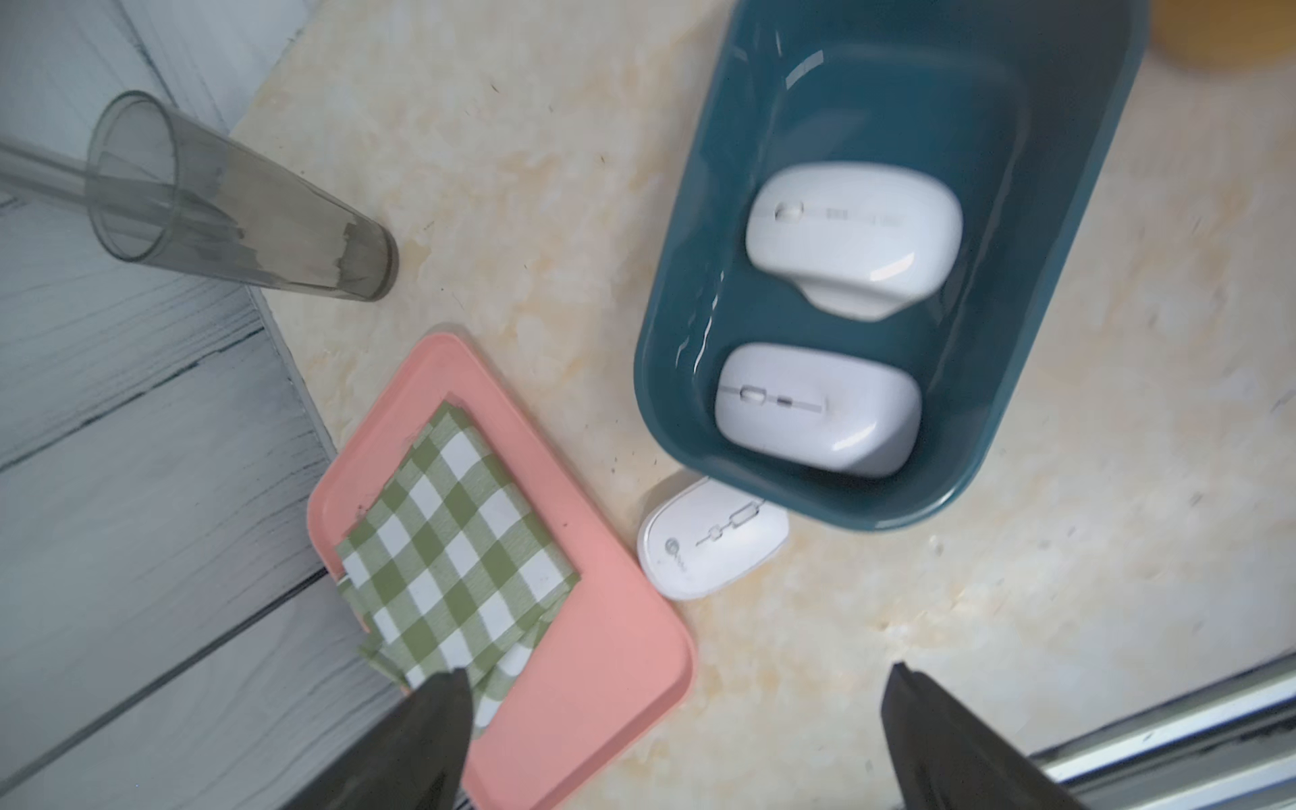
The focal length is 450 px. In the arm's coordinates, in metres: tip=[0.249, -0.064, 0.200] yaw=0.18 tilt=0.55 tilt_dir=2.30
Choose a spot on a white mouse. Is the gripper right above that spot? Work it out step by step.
White mouse: pixel (857, 229)
Where the gripper would land: (751, 517)
Gap right in the picture ~ 0.053 m
Gap up in the picture ~ 0.140 m
Picture right, in the arm's axes = (cos(yaw), sin(yaw)) = (cos(0.18), sin(0.18)) = (0.984, 0.179)
Picture up, in the arm's axes = (-sin(yaw), cos(yaw)) = (-0.179, 0.984)
Move = gap right * picture right + gap up * picture up = 0.053 * (0.984, 0.179) + 0.140 * (-0.179, 0.984) = (0.027, 0.147) m
Goal = tip + move = (0.249, -0.064) + (0.027, 0.147) = (0.276, 0.083) m
Length of the move = sqrt(0.027**2 + 0.147**2) = 0.149 m
Lined up (within 0.02 m)? 0.149 >= 0.02, so no
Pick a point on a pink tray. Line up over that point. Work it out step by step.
Pink tray: pixel (614, 662)
Where the gripper would land: (751, 517)
Gap right in the picture ~ -0.094 m
Gap up in the picture ~ -0.102 m
Picture right, in the arm's axes = (cos(yaw), sin(yaw)) = (cos(0.18), sin(0.18)) = (0.984, 0.179)
Picture up, in the arm's axes = (-sin(yaw), cos(yaw)) = (-0.179, 0.984)
Move = gap right * picture right + gap up * picture up = -0.094 * (0.984, 0.179) + (-0.102) * (-0.179, 0.984) = (-0.074, -0.117) m
Goal = tip + move = (0.249, -0.064) + (-0.074, -0.117) = (0.175, -0.181) m
Length of the move = sqrt((-0.074)**2 + (-0.117)**2) = 0.138 m
Lined up before the move (within 0.02 m)? 0.138 >= 0.02, so no
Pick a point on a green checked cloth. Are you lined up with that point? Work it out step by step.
Green checked cloth: pixel (461, 578)
Where the gripper would land: (751, 517)
Gap right in the picture ~ -0.201 m
Gap up in the picture ~ -0.053 m
Picture right, in the arm's axes = (cos(yaw), sin(yaw)) = (cos(0.18), sin(0.18)) = (0.984, 0.179)
Picture up, in the arm's axes = (-sin(yaw), cos(yaw)) = (-0.179, 0.984)
Move = gap right * picture right + gap up * picture up = -0.201 * (0.984, 0.179) + (-0.053) * (-0.179, 0.984) = (-0.188, -0.088) m
Goal = tip + move = (0.249, -0.064) + (-0.188, -0.088) = (0.061, -0.152) m
Length of the move = sqrt((-0.188)**2 + (-0.088)**2) = 0.208 m
Lined up (within 0.02 m)? 0.208 >= 0.02, so no
